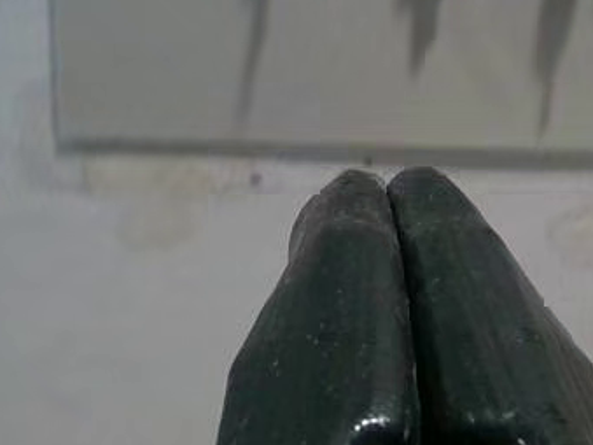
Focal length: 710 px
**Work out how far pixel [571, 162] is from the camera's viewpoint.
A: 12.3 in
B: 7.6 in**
A

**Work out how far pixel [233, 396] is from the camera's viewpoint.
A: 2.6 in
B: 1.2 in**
A

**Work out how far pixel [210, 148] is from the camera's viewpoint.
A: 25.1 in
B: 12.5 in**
B

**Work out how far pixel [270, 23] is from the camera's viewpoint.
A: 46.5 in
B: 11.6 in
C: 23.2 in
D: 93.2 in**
B

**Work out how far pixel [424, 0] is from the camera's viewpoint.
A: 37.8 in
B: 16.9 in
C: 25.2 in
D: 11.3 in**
D

